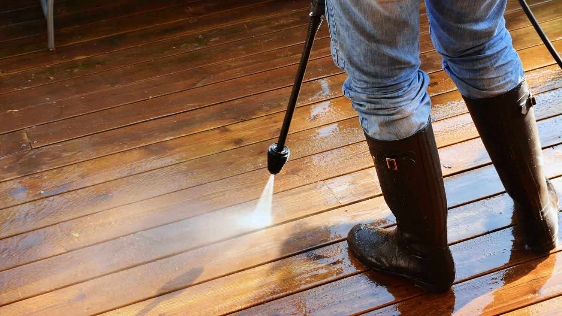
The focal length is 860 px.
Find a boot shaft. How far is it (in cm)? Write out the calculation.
Pixel: (513, 144)
Edges: (496, 96), (537, 210)
Size in pixels = sqrt((537 - 496)^2 + (210 - 96)^2) = 121 px
Real size: about 27.9 cm
Depth = focal length * real size / size in pixels = 860 * 27.9 / 121 = 198.3 cm
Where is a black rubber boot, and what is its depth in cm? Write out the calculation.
Pixel: (410, 211)
Edges: (406, 137), (418, 285)
Size in pixels = sqrt((418 - 406)^2 + (285 - 137)^2) = 148 px
Real size: about 33.7 cm
Depth = focal length * real size / size in pixels = 860 * 33.7 / 148 = 195.8 cm
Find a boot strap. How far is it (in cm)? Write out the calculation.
Pixel: (392, 159)
Edges: (372, 160), (414, 158)
Size in pixels = sqrt((414 - 372)^2 + (160 - 158)^2) = 42 px
Real size: about 9.1 cm
Depth = focal length * real size / size in pixels = 860 * 9.1 / 42 = 186.3 cm
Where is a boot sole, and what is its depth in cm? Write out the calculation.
Pixel: (414, 280)
Edges: (349, 248), (445, 291)
Size in pixels = sqrt((445 - 349)^2 + (291 - 248)^2) = 105 px
Real size: about 24.8 cm
Depth = focal length * real size / size in pixels = 860 * 24.8 / 105 = 203.1 cm
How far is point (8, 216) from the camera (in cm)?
244.0
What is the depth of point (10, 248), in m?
2.319
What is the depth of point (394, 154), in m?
1.860
